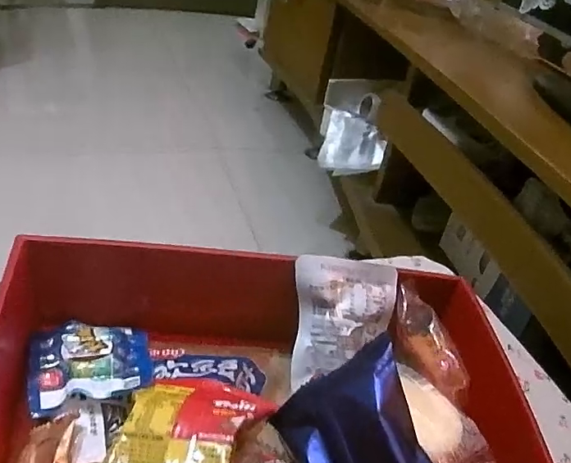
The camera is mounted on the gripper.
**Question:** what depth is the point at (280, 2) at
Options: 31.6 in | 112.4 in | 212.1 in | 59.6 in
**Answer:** 59.6 in

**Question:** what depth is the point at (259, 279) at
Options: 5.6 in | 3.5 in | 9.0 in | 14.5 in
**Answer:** 14.5 in

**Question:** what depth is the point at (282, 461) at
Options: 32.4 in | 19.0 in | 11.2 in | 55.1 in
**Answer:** 11.2 in

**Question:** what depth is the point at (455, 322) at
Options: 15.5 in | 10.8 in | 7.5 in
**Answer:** 15.5 in

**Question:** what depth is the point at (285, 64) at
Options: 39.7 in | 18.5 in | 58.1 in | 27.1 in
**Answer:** 58.1 in

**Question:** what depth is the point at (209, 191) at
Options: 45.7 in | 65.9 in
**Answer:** 45.7 in

